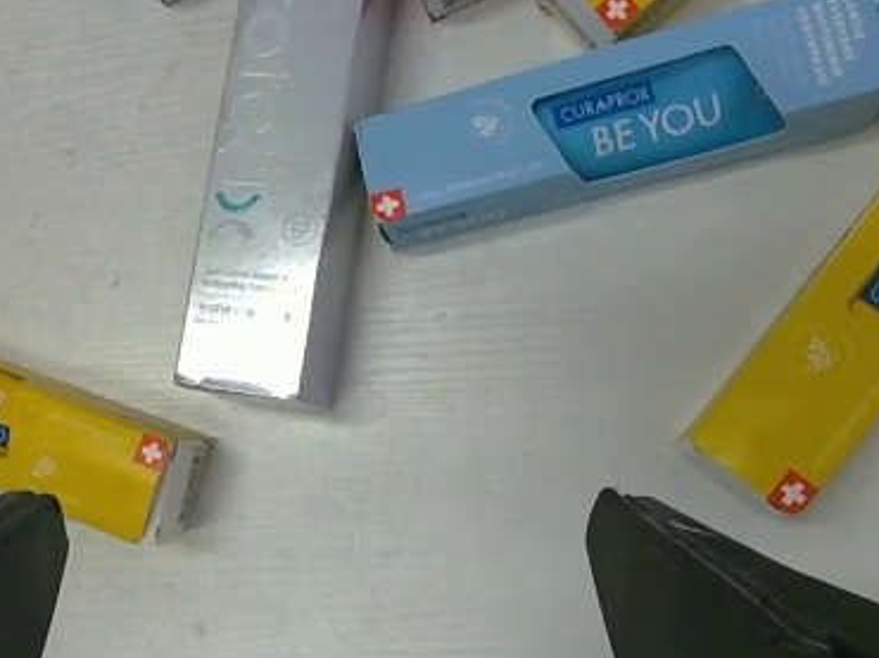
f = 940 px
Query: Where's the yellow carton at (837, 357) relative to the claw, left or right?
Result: Right.
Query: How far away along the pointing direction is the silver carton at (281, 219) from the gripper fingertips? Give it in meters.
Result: 0.148 m.
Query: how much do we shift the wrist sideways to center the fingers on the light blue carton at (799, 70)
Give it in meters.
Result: 0.140 m right.
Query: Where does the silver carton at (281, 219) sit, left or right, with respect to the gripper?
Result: Left.
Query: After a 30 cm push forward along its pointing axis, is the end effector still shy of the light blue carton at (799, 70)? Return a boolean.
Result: False
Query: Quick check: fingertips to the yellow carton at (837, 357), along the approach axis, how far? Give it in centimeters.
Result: 8.7 cm.
